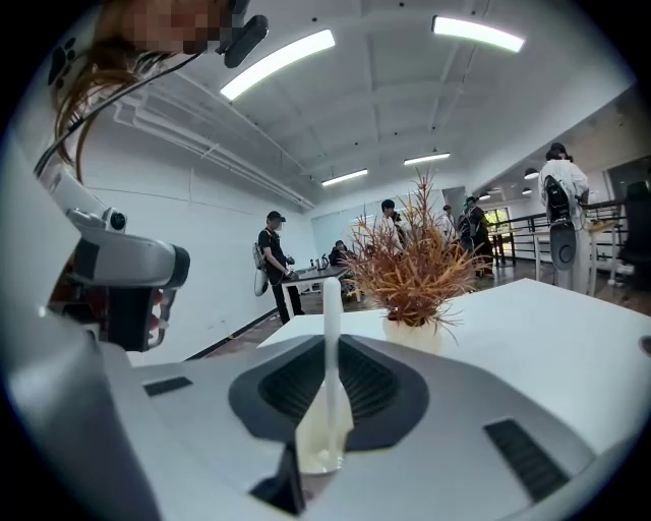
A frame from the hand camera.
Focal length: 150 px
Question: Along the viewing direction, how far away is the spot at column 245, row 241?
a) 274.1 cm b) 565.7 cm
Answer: a

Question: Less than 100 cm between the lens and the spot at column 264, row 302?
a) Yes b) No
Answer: b

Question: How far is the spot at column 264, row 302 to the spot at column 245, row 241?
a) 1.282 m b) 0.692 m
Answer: a

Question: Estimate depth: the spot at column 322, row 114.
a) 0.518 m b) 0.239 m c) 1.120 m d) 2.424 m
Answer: d

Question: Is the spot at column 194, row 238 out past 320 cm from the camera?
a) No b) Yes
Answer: a

